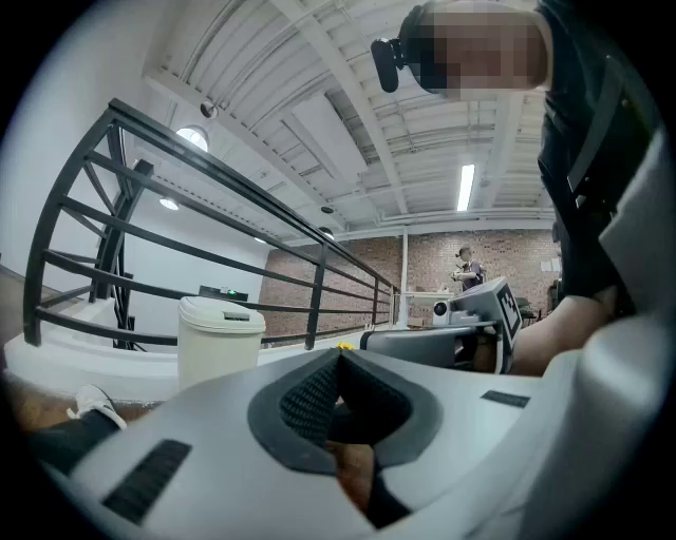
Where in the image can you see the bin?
(219,340)

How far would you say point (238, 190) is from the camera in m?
0.732

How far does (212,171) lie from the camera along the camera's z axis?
590 millimetres

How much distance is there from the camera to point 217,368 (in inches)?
14.11

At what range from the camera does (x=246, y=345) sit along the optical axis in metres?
0.418
